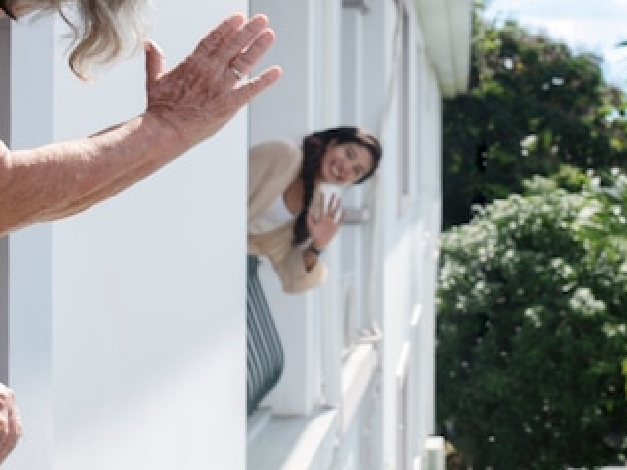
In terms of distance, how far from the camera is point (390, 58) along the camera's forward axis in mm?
6425

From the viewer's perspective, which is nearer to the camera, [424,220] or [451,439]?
[424,220]

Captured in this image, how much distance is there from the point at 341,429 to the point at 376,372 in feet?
6.00

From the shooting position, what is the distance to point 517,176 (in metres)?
24.2

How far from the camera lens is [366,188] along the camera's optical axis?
18.8 feet

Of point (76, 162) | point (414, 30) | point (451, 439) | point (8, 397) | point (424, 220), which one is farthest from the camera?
point (451, 439)

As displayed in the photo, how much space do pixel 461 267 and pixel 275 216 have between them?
12835 millimetres

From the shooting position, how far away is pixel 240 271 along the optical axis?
271 cm

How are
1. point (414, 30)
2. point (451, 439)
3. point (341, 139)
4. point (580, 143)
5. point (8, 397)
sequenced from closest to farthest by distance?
point (8, 397)
point (341, 139)
point (414, 30)
point (451, 439)
point (580, 143)

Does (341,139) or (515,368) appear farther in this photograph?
(515,368)

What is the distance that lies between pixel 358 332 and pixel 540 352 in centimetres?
935

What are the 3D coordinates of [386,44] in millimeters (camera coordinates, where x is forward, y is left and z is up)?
(6387, -437, 1140)

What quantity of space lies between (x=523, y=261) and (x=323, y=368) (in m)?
11.8

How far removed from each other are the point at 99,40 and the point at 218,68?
0.46 feet

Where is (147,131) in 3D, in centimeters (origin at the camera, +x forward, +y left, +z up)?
(116, 18, 11)

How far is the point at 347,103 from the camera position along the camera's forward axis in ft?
19.3

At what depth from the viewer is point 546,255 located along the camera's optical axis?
1602 centimetres

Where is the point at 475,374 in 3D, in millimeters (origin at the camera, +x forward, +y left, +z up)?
(15572, -2337, -2003)

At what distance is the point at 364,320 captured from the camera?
20.9ft

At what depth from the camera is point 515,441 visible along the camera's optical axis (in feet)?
50.0

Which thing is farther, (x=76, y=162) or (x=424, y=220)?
(x=424, y=220)

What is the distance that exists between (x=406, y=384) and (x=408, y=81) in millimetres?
2743

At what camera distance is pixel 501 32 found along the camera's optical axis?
81.3 feet
